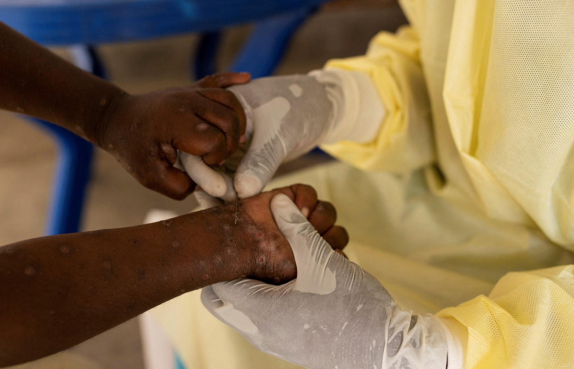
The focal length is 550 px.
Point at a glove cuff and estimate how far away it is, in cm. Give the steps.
Position in the image: (351, 105)
Endpoints: (337, 68), (364, 142)
Span in the image = √((364 - 337)² + (142 - 68)²) = 79 px
Actual span ≈ 6.0 cm
Depth = focal length · actual span / span in the image = 550 · 6.0 / 79 = 41.8 cm
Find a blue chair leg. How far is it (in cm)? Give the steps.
Position in the image: (70, 162)
Endpoints: (61, 233), (85, 47)
Span in the image = √((85 - 61)² + (233 - 47)²) = 188 px
Actual span ≈ 22.7 cm
Depth = focal length · actual span / span in the image = 550 · 22.7 / 188 = 66.4 cm
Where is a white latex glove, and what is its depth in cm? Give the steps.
Position in the image: (290, 126)
Endpoints: (194, 179), (371, 83)
Span in the image = √((371 - 194)² + (179 - 83)²) = 201 px
Actual span ≈ 14.2 cm
Depth = focal length · actual span / span in the image = 550 · 14.2 / 201 = 38.9 cm
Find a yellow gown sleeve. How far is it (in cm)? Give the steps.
Position in the image: (398, 105)
Endpoints: (390, 171), (393, 34)
Span in the image = √((393 - 390)² + (171 - 34)²) = 137 px
Actual span ≈ 10.5 cm
Depth = focal length · actual span / span in the image = 550 · 10.5 / 137 = 42.2 cm
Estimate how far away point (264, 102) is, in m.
0.378
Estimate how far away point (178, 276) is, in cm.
30.7
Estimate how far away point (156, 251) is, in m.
0.306
